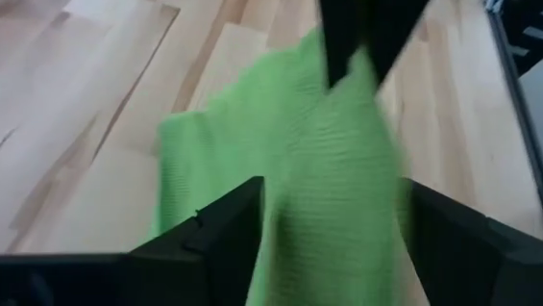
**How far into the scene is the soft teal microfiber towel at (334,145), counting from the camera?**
9.2 centimetres

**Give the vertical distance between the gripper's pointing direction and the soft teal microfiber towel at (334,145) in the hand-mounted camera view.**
2.1 centimetres up

